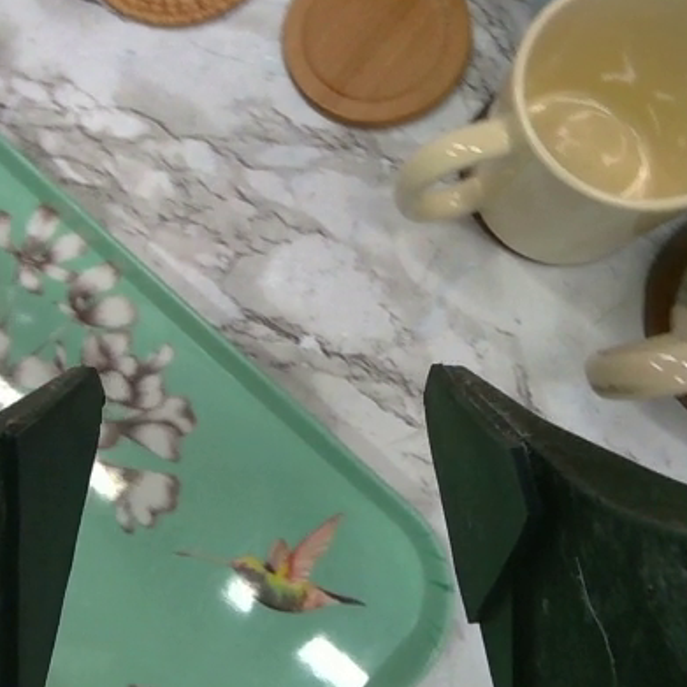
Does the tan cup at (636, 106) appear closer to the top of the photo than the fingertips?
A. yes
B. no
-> A.
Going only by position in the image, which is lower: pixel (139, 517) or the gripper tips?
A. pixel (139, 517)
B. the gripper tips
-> A.
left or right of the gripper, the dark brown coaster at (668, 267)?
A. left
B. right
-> B.
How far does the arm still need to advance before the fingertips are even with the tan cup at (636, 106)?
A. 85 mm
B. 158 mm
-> B.
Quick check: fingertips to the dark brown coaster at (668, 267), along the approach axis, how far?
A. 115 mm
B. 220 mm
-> A.
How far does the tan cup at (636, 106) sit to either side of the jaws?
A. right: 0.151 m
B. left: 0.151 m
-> A.
